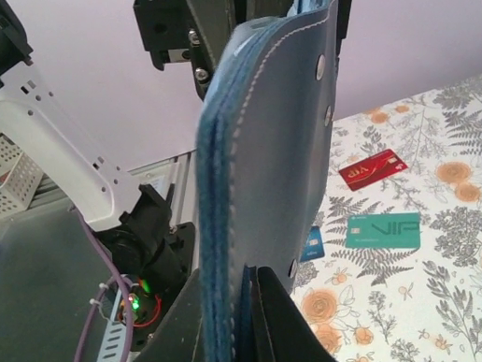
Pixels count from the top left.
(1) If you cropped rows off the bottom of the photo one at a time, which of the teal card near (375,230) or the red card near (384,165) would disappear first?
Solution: the teal card
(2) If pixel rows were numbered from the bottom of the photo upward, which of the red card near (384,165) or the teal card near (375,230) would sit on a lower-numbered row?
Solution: the teal card
